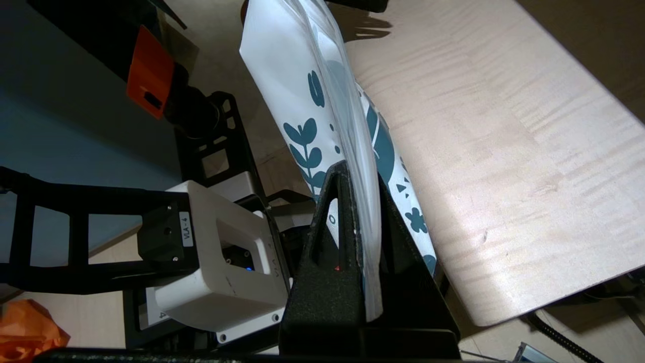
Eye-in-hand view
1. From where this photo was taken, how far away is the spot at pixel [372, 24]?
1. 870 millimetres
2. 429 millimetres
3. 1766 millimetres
2. 429 millimetres
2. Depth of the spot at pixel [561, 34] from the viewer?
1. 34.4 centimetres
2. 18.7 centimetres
1. 34.4 centimetres
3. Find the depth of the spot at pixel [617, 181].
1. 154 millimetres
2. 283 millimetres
2. 283 millimetres
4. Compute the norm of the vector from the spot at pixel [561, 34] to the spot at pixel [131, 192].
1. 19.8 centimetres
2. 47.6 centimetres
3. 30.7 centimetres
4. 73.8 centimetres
2. 47.6 centimetres
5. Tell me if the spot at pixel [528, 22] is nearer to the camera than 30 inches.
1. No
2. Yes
2. Yes
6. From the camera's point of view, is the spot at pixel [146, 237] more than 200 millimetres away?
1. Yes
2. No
1. Yes
